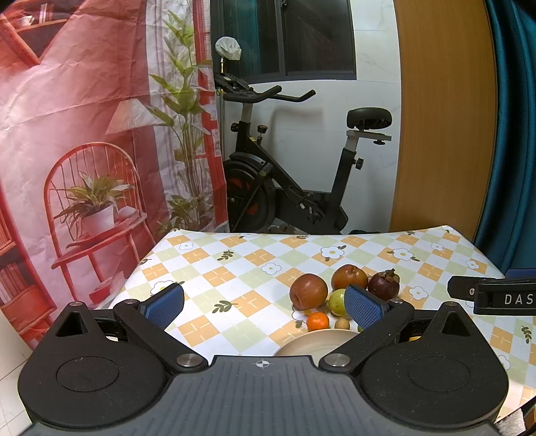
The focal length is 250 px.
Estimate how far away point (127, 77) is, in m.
0.68
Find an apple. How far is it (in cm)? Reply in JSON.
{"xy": [308, 291], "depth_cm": 38.9}
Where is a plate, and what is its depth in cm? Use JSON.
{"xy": [315, 342], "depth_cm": 33.4}
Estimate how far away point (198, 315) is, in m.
0.42
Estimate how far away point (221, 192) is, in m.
1.24
